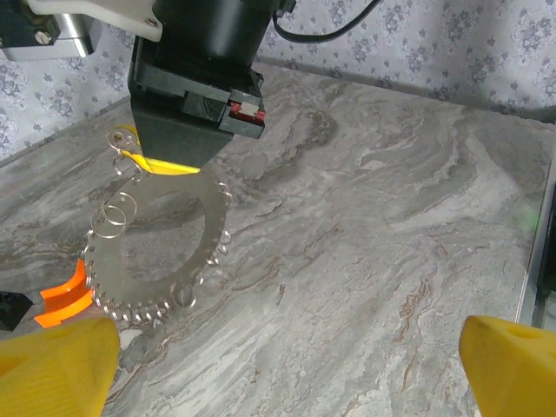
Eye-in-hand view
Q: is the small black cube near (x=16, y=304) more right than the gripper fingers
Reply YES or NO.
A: NO.
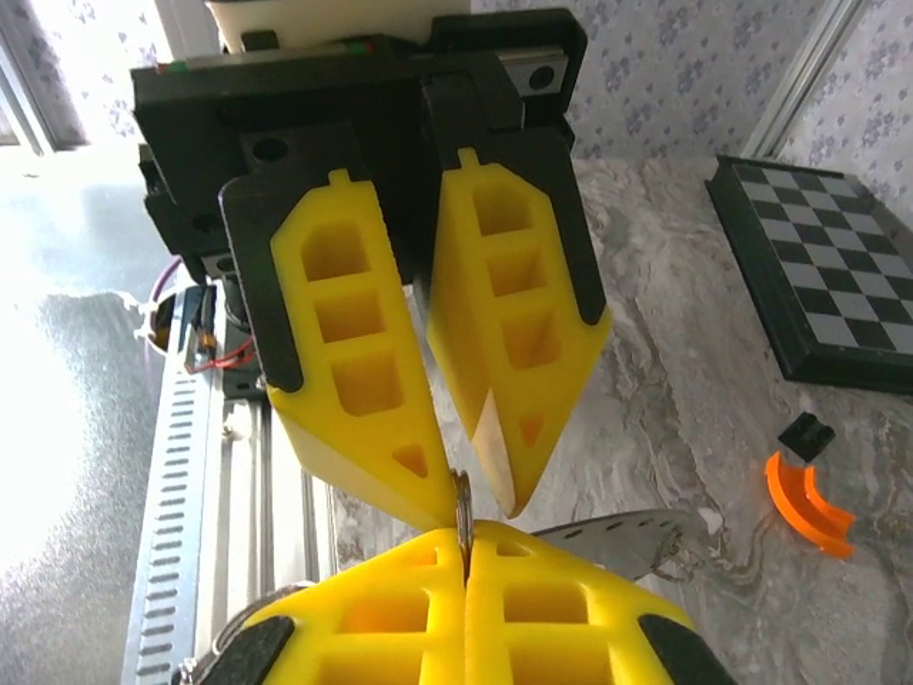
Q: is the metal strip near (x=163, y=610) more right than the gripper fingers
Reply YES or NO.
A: NO.
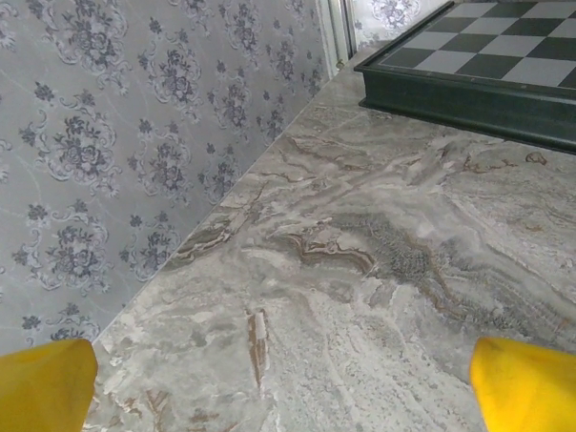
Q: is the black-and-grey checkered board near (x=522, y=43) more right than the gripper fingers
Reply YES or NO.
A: YES.
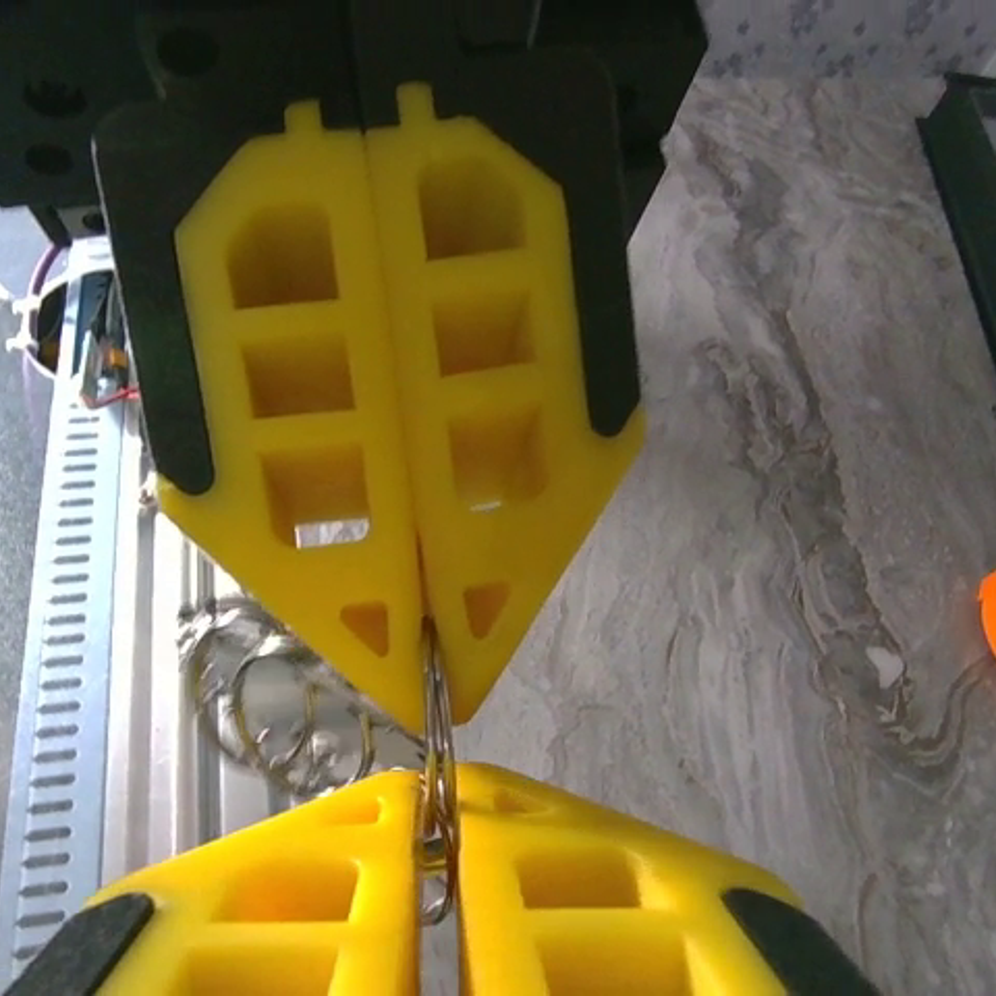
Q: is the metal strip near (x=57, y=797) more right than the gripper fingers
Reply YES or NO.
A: NO.
